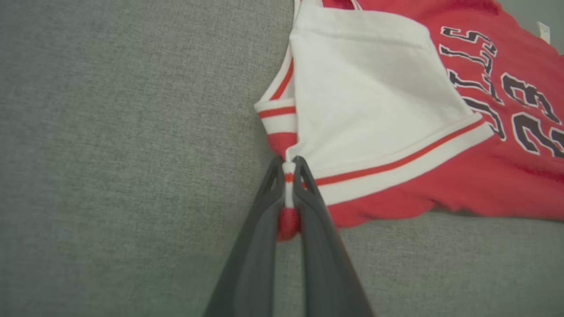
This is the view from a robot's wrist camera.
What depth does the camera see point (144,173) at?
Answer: 0.103 metres.
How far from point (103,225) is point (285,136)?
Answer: 0.095 metres.
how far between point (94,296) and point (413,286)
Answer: 0.161 metres.
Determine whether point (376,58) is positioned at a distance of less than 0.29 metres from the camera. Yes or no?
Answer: Yes.
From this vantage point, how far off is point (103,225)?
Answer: 0.094 metres.
